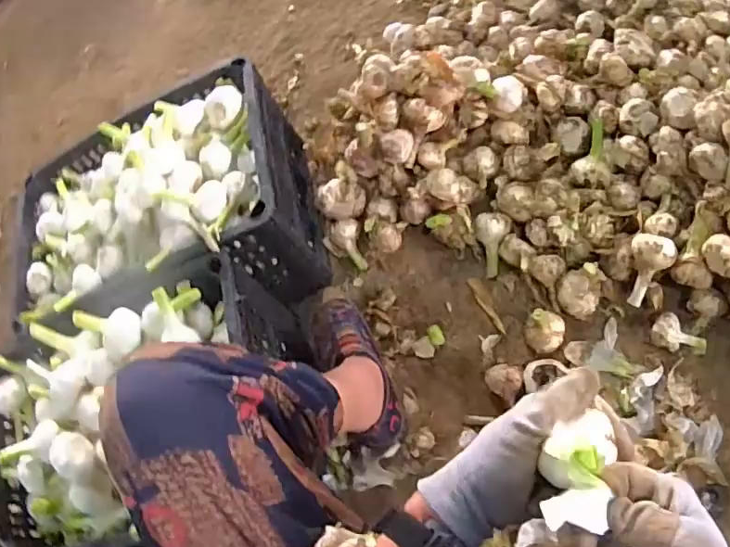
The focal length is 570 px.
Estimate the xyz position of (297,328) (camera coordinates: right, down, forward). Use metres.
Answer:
(-0.098, 0.078, 0.817)

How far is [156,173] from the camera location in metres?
0.70

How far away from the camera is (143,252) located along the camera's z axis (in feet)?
2.43

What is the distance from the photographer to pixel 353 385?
2.112 ft

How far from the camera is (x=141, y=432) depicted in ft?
1.10

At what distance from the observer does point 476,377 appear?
751mm

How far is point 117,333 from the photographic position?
642mm

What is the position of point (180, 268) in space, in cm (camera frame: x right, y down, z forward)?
(-22.7, -1.2, 67.9)

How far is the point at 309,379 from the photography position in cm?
53.1

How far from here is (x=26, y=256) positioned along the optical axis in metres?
0.81

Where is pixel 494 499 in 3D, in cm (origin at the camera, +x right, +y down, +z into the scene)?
(8.0, 14.2, 33.3)

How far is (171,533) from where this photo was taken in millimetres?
328
